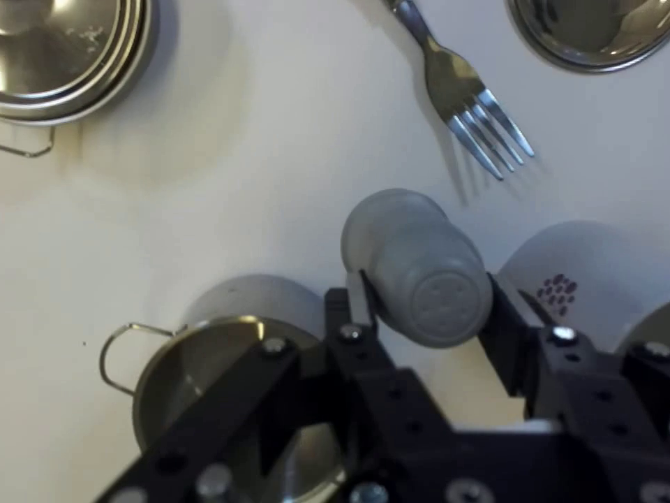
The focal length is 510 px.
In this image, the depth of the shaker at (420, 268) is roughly 141 mm.
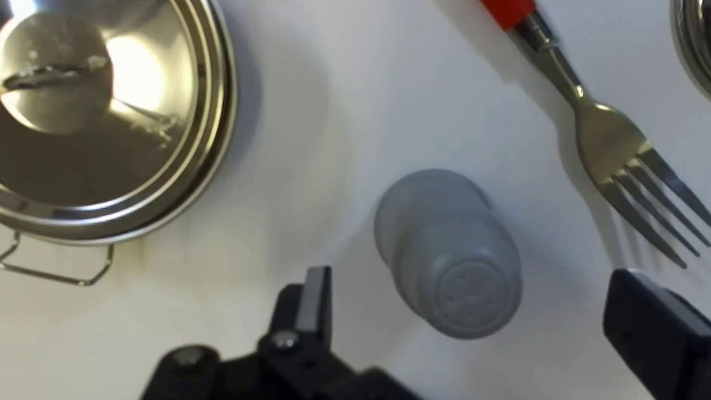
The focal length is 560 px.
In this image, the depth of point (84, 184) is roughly 173 mm.
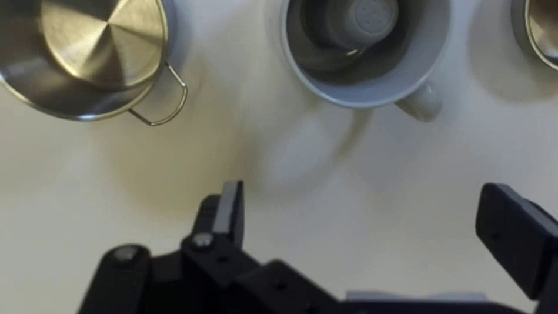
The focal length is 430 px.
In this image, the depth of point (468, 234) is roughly 347 mm.
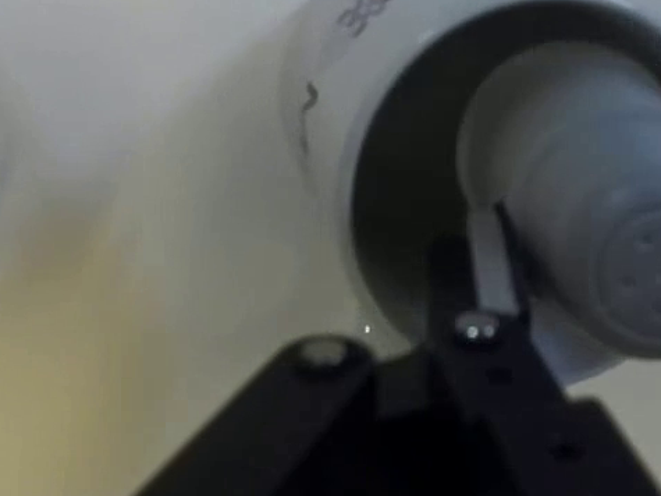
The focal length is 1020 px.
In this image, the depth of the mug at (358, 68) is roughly 189 mm.
